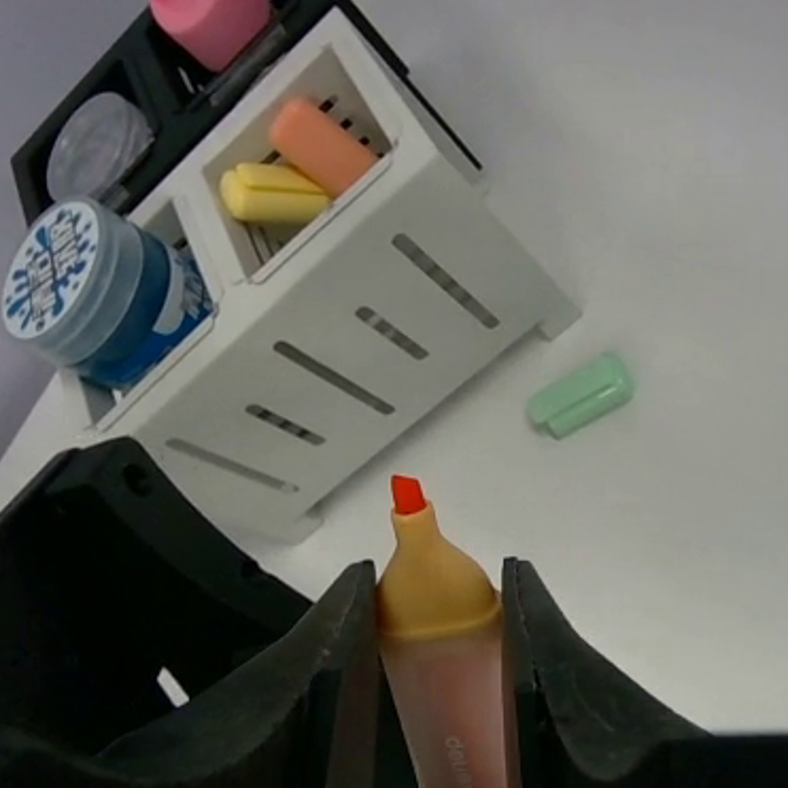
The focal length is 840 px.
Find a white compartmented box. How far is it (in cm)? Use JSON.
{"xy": [357, 317], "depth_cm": 32.8}
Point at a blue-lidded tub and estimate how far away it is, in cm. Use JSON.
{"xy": [103, 298], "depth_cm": 30.8}
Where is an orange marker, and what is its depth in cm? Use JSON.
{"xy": [438, 606], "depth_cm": 14.2}
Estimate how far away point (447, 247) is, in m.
0.32
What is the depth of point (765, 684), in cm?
30.6
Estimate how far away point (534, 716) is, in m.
0.08
